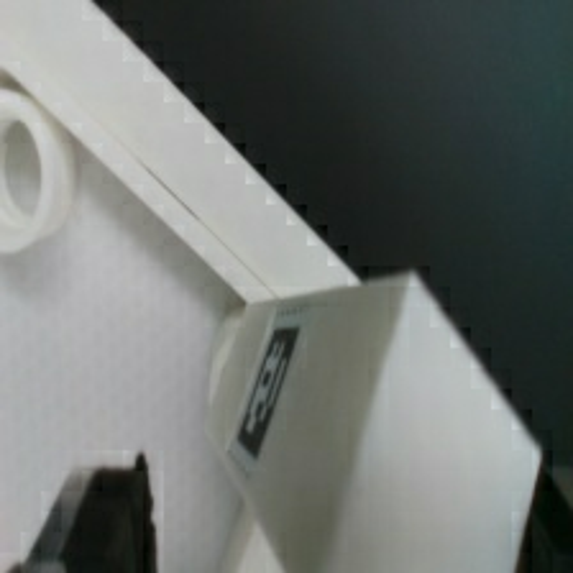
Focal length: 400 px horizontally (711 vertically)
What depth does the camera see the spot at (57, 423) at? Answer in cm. 18.2 centimetres.
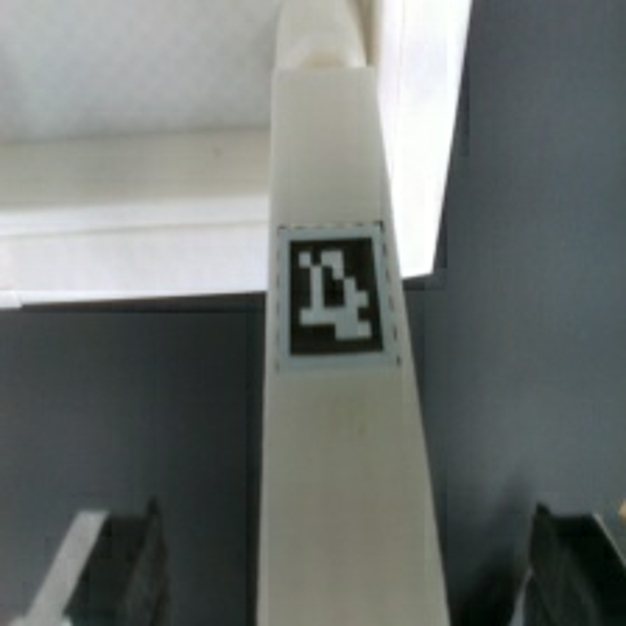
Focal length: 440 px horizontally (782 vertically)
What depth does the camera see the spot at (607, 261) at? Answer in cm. 22.5 centimetres.
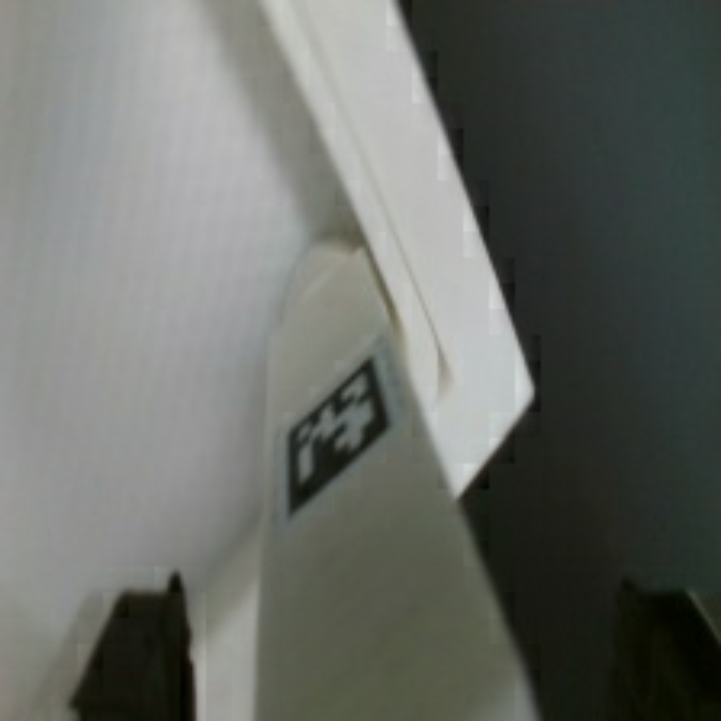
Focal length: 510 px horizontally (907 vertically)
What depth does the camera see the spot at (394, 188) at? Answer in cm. 14.5 centimetres.
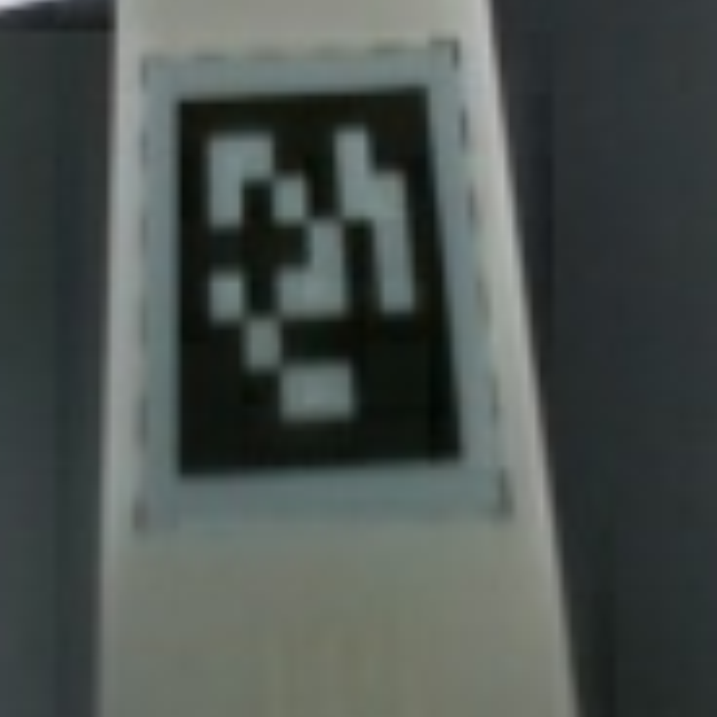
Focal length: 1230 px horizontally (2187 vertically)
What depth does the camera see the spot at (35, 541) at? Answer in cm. 37.2 centimetres.
